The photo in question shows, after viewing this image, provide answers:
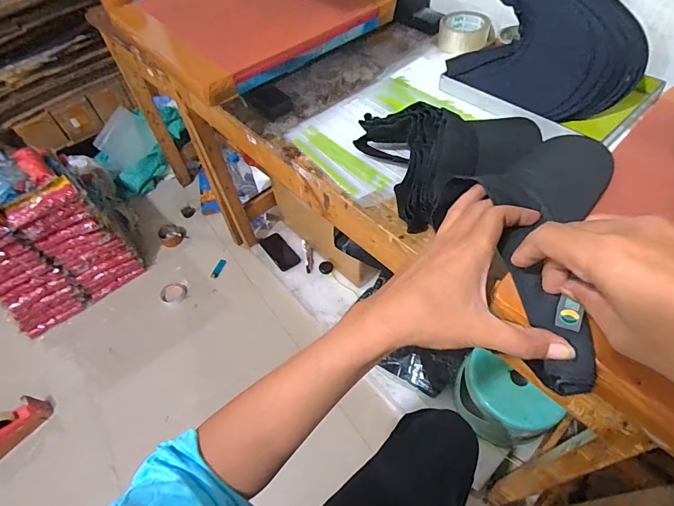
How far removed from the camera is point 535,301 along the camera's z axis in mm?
304

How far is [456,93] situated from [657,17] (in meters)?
0.314

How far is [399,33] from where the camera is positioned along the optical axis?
0.861m

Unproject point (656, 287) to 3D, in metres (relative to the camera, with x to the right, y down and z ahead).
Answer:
(0.157, 0.017, 0.191)

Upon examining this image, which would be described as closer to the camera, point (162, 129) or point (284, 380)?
point (284, 380)

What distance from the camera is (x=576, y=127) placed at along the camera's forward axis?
661 mm

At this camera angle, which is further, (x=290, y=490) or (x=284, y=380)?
(x=290, y=490)

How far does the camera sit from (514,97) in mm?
664

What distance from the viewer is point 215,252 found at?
1.451 meters

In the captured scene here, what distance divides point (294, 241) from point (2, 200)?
2.747 ft

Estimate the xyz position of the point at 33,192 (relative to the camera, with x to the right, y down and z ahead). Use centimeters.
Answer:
(-84.1, -16.6, 107.8)

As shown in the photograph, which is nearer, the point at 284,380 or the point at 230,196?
the point at 284,380

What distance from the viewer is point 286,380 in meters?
0.352

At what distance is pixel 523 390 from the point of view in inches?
34.76

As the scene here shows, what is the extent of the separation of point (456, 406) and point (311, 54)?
0.902 m

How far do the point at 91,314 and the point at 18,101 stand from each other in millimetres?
811

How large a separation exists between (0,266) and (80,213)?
0.804ft

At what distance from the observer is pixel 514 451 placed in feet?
3.366

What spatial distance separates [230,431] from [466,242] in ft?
0.887

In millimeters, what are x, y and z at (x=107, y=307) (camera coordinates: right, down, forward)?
(-798, 188, 1355)

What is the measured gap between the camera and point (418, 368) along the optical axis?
1.049 meters

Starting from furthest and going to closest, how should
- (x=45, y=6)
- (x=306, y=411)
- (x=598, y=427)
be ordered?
(x=45, y=6) → (x=598, y=427) → (x=306, y=411)

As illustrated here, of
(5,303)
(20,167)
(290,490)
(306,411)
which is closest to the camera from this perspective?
(306,411)
